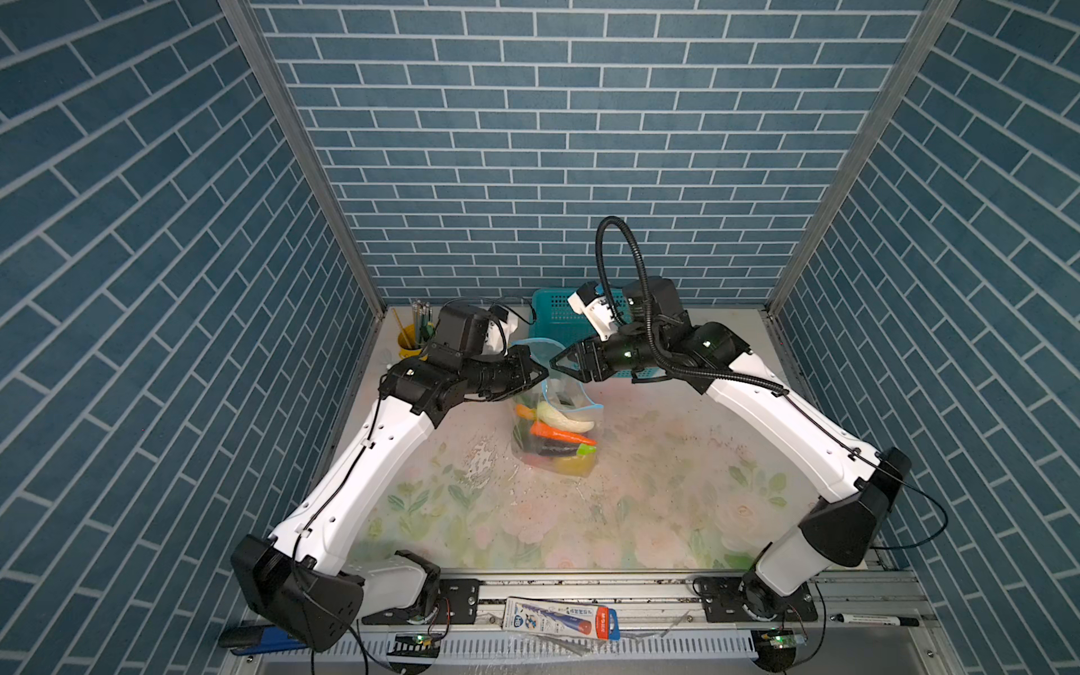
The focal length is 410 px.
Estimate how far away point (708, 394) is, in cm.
52.4
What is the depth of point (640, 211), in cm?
102.9
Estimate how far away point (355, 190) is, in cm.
98.5
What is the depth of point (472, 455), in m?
0.938
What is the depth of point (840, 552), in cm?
47.6
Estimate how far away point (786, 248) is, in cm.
112.7
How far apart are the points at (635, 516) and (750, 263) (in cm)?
75.0
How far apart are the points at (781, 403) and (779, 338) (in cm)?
85.4
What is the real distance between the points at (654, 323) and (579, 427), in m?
0.396
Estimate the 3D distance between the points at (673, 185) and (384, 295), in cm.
86.6
